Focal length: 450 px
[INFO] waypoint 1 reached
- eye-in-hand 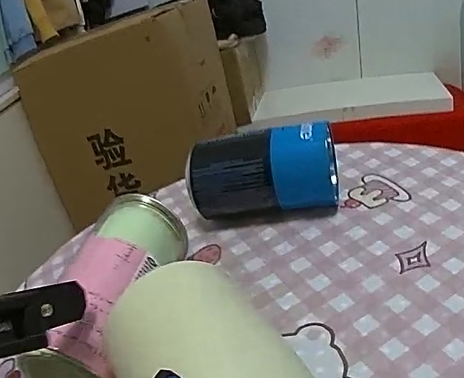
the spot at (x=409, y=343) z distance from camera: 21.3 cm
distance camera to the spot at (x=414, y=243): 28.1 cm
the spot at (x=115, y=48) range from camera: 91.3 cm
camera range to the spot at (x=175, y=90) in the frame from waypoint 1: 95.1 cm
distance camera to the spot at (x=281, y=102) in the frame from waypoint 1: 150.1 cm
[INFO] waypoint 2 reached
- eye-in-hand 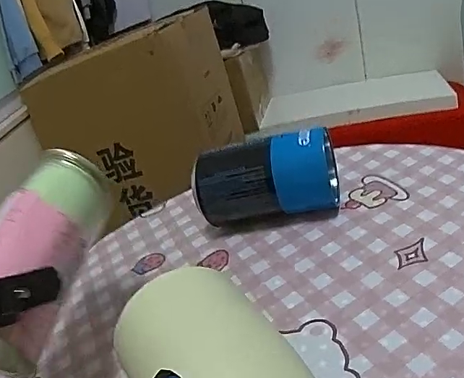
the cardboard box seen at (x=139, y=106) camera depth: 99.2 cm
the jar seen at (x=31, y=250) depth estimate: 23.1 cm
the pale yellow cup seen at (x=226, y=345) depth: 17.5 cm
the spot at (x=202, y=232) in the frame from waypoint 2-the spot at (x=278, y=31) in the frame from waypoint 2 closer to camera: the spot at (x=202, y=232) in the frame from waypoint 2
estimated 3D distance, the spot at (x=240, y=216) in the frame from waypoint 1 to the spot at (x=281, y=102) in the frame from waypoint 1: 118.7 cm
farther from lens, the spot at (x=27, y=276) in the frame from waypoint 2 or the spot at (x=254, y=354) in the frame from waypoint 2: the spot at (x=27, y=276) in the frame from waypoint 2
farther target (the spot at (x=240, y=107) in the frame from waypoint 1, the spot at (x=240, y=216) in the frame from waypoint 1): the spot at (x=240, y=107) in the frame from waypoint 1
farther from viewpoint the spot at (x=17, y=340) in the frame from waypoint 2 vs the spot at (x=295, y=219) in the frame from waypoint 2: the spot at (x=295, y=219) in the frame from waypoint 2
